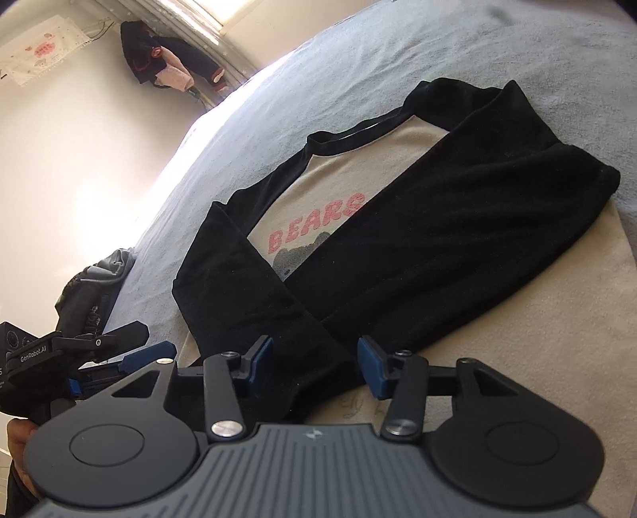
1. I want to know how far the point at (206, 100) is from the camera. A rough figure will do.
219 centimetres
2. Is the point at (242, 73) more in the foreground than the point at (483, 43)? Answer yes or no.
No
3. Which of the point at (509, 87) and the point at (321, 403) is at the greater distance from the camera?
The point at (509, 87)
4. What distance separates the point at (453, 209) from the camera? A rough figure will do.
17 centimetres
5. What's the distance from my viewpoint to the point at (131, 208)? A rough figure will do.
179 centimetres
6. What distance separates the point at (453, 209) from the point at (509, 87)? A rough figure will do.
14 centimetres
